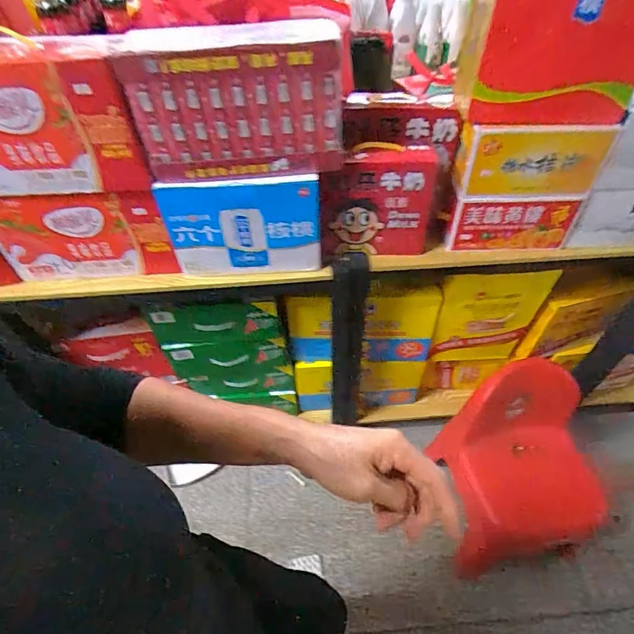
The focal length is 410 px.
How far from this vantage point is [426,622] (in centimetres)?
115.0

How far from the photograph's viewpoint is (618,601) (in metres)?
1.16

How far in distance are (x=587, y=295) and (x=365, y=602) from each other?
106.4cm

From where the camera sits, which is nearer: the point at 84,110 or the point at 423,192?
the point at 84,110

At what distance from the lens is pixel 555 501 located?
3.672ft

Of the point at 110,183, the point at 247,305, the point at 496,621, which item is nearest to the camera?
the point at 110,183

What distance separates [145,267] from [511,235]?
2.545 feet

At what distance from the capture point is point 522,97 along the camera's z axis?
70.5 centimetres

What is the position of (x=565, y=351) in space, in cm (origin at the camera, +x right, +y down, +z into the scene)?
(76.0, 10.6, 124.5)

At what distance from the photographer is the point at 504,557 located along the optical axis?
1193mm

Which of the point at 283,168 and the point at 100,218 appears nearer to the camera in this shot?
the point at 283,168

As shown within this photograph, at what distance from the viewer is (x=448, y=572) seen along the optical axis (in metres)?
1.21

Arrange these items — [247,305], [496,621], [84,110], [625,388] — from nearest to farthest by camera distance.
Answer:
1. [84,110]
2. [247,305]
3. [496,621]
4. [625,388]

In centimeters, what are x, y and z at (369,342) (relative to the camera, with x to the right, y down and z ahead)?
(15.0, 7.2, 118.1)

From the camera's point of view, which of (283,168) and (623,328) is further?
(623,328)

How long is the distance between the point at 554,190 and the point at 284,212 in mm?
521

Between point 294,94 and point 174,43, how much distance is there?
0.728 feet

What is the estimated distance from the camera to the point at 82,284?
90.1cm

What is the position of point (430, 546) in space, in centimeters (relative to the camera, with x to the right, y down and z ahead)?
(34.9, 70.5, 124.8)

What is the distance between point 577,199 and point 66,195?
96.0 centimetres

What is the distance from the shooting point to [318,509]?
134.5cm

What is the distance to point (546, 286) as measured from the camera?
101.2 cm

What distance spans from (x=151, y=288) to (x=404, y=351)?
28.02 inches
